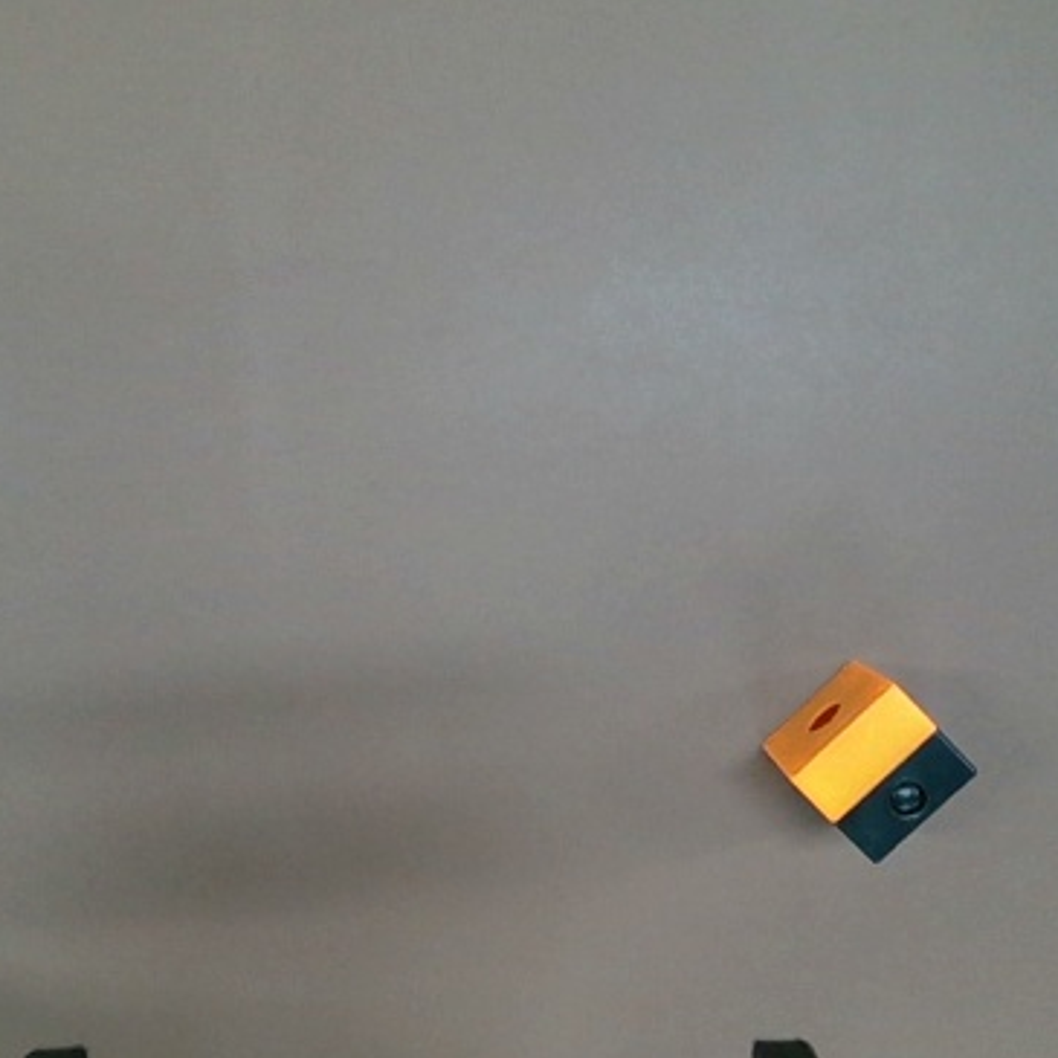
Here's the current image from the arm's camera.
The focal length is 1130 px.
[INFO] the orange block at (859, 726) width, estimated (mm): 70
